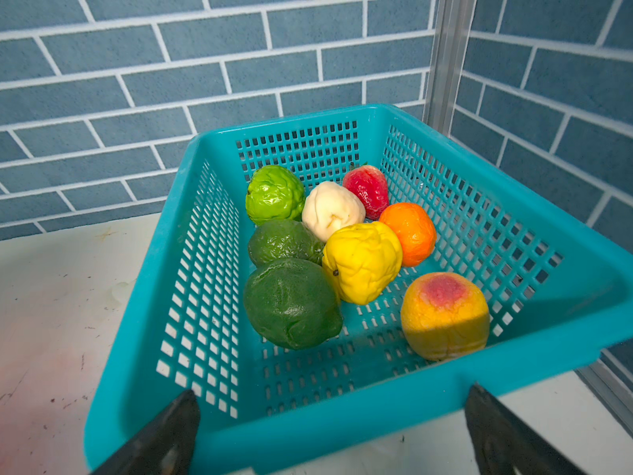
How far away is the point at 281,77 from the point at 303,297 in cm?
30.8

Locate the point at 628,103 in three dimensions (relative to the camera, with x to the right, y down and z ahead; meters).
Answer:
(0.250, -0.101, 0.207)

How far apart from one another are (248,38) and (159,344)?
341 mm

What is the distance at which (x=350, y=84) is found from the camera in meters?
0.38

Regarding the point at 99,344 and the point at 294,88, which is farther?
the point at 294,88

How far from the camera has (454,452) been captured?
0.16m

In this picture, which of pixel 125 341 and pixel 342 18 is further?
pixel 342 18

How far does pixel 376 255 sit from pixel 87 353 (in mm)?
279

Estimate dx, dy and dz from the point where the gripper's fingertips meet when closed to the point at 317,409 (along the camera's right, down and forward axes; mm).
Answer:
(-3, 5, 2)

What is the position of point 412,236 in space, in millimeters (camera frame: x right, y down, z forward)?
(82, 0, 222)

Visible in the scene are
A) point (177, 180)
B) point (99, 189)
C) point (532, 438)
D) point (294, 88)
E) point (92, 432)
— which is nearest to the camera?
point (532, 438)

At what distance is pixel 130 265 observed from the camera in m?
0.34

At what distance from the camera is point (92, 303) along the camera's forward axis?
301 millimetres

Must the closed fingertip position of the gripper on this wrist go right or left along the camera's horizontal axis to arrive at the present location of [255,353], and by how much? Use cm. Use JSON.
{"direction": "left", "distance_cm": 5.1}

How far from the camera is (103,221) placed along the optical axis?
1.504ft

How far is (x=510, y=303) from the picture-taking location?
7.01 inches

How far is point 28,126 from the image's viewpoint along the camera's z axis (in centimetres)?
36.6

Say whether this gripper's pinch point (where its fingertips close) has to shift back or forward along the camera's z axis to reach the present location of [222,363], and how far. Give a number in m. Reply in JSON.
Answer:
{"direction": "forward", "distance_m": 0.083}

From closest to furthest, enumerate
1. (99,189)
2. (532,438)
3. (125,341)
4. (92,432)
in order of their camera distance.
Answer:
(532,438)
(92,432)
(125,341)
(99,189)

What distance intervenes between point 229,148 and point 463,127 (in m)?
0.33

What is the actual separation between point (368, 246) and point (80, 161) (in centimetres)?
44.1

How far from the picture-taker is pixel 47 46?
0.32 meters

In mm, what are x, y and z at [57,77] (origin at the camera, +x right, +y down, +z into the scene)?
(-309, -178, 340)

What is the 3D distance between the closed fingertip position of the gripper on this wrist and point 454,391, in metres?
0.05

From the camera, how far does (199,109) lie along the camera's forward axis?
380 mm

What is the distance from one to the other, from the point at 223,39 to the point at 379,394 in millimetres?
390

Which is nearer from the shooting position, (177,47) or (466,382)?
(466,382)
